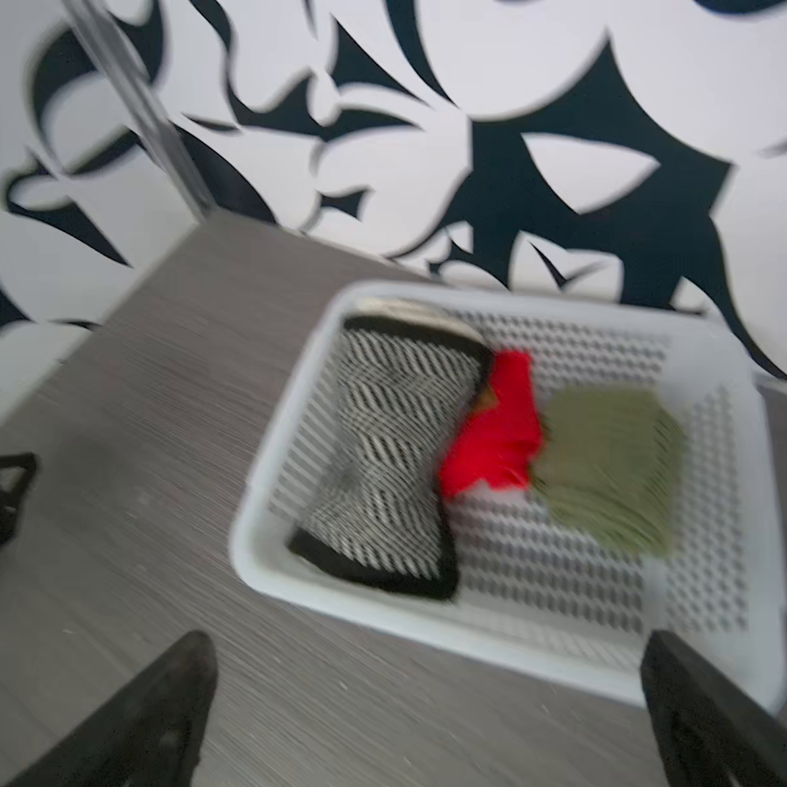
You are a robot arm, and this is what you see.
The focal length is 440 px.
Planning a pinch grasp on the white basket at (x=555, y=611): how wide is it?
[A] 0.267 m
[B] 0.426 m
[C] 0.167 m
A
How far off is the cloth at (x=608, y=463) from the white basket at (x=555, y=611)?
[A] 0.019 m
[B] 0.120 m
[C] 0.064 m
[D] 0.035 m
B
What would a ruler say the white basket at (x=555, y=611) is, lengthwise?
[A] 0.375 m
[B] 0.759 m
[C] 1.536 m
A
